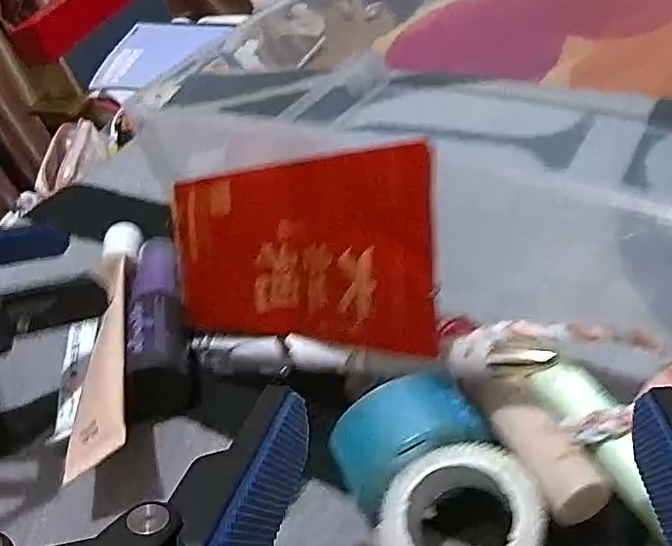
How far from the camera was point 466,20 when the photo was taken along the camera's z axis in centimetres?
29.4

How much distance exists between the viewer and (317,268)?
0.575 ft

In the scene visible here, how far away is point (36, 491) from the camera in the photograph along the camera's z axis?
0.206m

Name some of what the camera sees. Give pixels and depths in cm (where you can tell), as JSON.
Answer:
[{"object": "beige stick", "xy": [544, 448], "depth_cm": 13.5}, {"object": "pale green tube", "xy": [623, 469]}, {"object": "clear plastic bin", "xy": [573, 227]}, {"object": "teal round jar", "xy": [401, 432], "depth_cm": 14.1}, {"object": "red box", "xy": [310, 248], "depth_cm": 17.6}]

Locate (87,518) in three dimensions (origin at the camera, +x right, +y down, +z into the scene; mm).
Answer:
(-93, 86, 191)

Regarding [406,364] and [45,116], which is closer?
[406,364]

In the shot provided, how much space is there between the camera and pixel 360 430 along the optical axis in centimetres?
14.6

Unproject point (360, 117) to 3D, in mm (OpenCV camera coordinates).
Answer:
(12, -87, 333)

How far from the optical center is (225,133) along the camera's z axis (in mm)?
212

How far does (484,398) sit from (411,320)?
1.26 inches

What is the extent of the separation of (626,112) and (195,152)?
0.204 meters

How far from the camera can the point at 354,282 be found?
0.534 ft

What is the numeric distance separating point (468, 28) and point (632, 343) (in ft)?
0.688

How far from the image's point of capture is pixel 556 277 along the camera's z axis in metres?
0.165

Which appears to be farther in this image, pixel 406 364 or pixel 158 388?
pixel 158 388

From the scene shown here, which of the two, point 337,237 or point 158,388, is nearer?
point 337,237

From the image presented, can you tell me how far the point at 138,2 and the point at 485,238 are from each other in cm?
118.7

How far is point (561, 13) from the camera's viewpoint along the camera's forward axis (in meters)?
0.256
